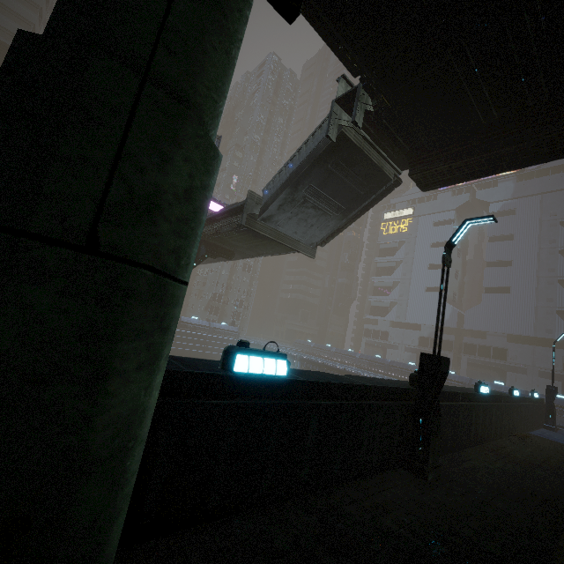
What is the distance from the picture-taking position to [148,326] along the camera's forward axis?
1060 millimetres

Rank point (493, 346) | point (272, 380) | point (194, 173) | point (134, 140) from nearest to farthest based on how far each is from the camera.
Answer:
point (134, 140), point (194, 173), point (272, 380), point (493, 346)

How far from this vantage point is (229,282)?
68625 millimetres

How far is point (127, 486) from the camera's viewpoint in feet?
3.55

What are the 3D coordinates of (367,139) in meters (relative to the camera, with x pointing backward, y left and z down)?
(-12.65, -3.81, -6.38)

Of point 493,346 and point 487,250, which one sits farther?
point 487,250

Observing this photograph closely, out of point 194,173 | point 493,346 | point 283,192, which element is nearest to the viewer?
point 194,173

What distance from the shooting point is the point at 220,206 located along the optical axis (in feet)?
83.2

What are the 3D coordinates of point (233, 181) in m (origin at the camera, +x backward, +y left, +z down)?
(-69.31, 12.02, -24.80)

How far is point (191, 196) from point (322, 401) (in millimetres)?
5214

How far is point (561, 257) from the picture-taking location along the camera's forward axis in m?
54.6

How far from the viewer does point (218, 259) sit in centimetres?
2602

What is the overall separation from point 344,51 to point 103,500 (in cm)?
1072

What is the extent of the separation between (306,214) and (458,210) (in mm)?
74790

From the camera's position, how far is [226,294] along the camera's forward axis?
68.0 m

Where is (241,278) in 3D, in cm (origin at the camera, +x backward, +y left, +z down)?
(-6912, 983, -76)

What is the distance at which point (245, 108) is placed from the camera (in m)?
75.4

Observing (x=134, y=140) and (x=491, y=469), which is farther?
(x=491, y=469)

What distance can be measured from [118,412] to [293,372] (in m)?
5.40

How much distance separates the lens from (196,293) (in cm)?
7281

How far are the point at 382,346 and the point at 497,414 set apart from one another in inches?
2663

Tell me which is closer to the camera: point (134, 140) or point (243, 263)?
point (134, 140)

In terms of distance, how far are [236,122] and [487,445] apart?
287 feet
